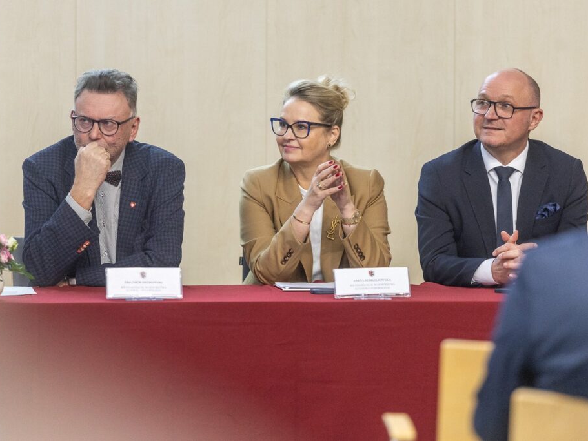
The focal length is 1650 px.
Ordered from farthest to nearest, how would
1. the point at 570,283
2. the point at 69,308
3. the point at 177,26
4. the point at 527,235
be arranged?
the point at 177,26, the point at 527,235, the point at 69,308, the point at 570,283

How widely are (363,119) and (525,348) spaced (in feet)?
23.9

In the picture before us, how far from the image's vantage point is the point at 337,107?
267 inches

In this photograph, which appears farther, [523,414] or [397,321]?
[397,321]

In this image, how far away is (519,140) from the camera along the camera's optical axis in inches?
267

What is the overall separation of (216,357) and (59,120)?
4.57 metres

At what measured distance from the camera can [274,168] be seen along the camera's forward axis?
676 cm

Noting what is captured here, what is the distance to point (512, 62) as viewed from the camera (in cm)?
933

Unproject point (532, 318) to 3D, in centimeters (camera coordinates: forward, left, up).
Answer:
(209, -30, -12)

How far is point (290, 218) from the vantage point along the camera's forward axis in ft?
20.1

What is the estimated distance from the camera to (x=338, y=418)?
15.3 feet

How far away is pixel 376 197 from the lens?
22.1 feet

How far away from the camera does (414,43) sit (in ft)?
30.5

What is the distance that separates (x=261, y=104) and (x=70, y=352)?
4.81 meters

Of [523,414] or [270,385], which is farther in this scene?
[270,385]

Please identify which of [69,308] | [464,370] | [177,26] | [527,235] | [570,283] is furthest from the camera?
[177,26]

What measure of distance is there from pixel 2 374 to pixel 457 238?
2697 millimetres

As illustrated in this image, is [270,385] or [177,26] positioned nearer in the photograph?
[270,385]

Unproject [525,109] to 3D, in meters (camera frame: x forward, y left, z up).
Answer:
(6.81, -0.95, 0.46)

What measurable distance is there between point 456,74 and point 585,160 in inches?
34.9

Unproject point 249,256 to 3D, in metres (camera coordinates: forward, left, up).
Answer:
(6.42, 0.17, -0.14)

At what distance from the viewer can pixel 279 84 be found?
9.22 metres

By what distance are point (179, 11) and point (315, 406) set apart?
4.77 metres
